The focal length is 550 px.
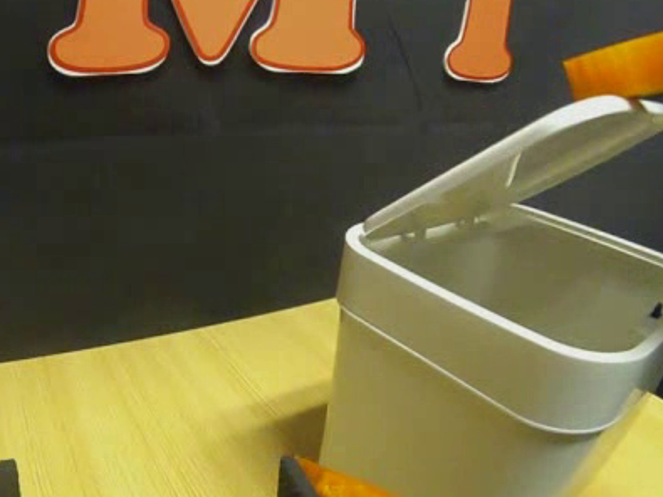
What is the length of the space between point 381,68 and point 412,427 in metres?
0.51

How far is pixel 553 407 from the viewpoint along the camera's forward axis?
234mm

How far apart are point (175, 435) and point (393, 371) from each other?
1.032 ft

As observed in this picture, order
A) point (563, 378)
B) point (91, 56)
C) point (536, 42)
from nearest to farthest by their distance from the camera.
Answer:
point (563, 378) → point (91, 56) → point (536, 42)

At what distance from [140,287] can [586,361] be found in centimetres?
50.4

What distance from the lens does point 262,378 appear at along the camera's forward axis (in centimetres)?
64.3

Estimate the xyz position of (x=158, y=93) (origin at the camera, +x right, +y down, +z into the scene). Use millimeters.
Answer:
(-164, -178, 495)

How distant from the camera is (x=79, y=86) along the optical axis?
0.44 meters

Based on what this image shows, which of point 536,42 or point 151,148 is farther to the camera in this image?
point 536,42

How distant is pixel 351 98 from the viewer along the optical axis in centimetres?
64.9

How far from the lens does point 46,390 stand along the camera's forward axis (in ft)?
1.76

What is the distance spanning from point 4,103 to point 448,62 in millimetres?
592

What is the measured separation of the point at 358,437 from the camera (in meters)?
0.37

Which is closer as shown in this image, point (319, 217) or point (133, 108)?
point (133, 108)

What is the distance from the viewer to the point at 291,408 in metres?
0.60

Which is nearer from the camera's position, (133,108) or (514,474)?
(514,474)

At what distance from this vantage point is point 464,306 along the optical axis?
27.1cm

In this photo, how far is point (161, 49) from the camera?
47.2 cm

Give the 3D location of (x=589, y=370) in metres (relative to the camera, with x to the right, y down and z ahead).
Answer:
(0.123, 0.060, 0.222)

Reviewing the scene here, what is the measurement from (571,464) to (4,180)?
0.52 metres

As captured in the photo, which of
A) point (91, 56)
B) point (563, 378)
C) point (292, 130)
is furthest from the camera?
point (292, 130)

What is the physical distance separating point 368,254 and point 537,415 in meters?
0.15

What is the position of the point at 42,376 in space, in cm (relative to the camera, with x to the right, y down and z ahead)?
(-33.6, 18.1, 55.9)
